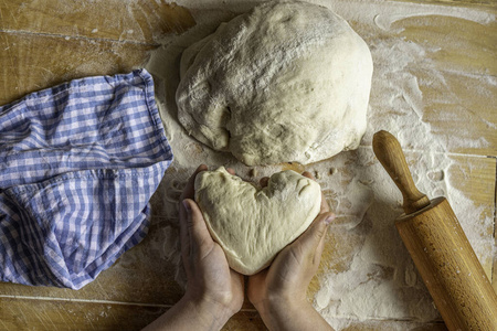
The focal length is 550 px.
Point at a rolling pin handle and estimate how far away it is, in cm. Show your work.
Pixel: (399, 170)
Endpoints: (378, 131), (419, 210)
Apparent span = sqrt((419 - 378)^2 + (210 - 131)^2) = 89 px
Physical span ≈ 9.6 cm
Distance from the camera = focal length * physical span / apparent span = 550 * 9.6 / 89 = 59.3 cm
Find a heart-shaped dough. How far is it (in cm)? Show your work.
Pixel: (255, 214)
Endpoints: (204, 217), (318, 211)
Apparent span = sqrt((318 - 204)^2 + (217 - 211)^2) = 114 px
Physical span ≈ 11.7 cm
Distance from the camera = focal length * physical span / apparent span = 550 * 11.7 / 114 = 56.4 cm
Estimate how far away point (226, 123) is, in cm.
60.7
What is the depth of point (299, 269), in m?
0.56
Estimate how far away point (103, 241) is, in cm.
59.6
